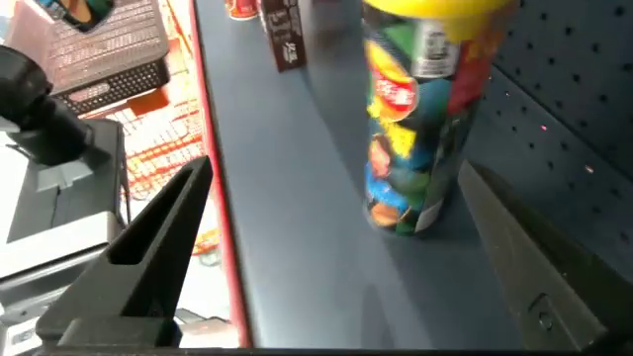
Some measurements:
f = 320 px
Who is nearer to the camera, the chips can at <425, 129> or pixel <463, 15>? I'd say pixel <463, 15>.
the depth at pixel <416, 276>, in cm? About 26 cm.
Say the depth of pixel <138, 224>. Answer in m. I'd estimate 0.09 m.
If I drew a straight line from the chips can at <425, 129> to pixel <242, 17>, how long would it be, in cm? Best guess: 44 cm.
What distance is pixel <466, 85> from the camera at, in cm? I'd estimate 16 cm.
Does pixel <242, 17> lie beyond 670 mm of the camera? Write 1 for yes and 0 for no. 0
